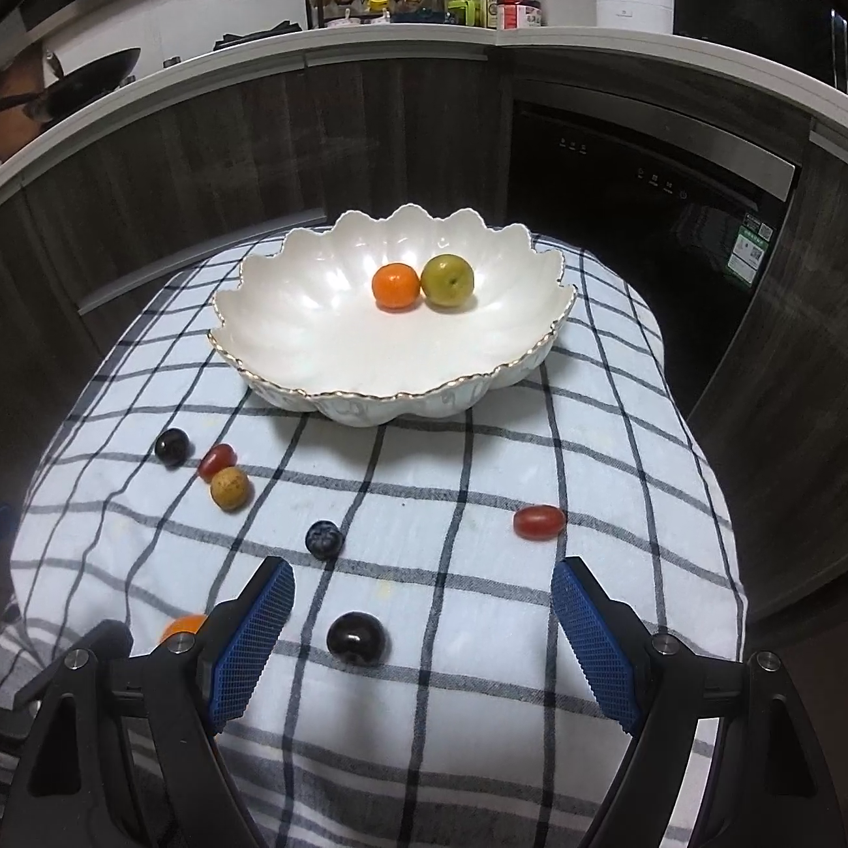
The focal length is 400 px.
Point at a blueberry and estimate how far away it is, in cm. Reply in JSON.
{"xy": [324, 539], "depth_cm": 20.9}
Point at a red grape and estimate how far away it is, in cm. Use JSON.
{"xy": [539, 522], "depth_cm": 21.0}
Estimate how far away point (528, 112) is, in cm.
54.7
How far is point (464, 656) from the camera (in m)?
0.179
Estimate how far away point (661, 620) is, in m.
0.171
